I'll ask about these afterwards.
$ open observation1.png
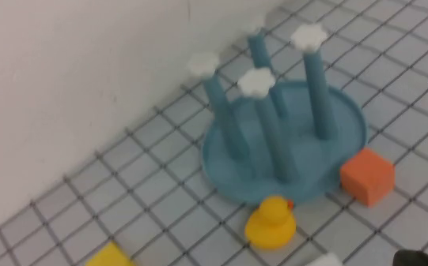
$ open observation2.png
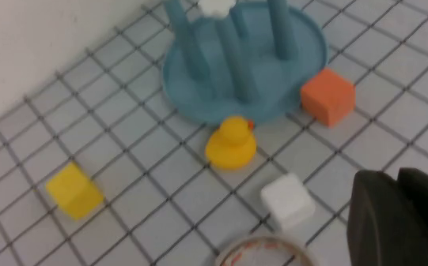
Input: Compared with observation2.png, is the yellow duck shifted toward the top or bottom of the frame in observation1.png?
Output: Bottom
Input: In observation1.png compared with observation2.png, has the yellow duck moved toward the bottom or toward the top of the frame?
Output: Toward the bottom
